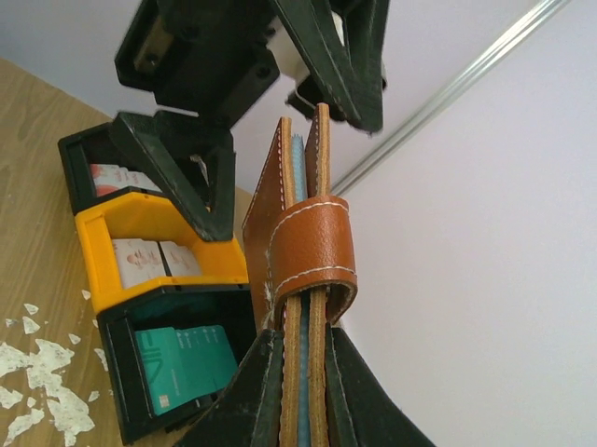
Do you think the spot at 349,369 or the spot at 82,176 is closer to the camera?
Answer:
the spot at 349,369
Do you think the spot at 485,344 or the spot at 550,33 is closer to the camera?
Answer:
the spot at 485,344
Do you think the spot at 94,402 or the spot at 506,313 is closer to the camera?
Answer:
the spot at 94,402
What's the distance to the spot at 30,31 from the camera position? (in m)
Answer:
approximately 0.546 m
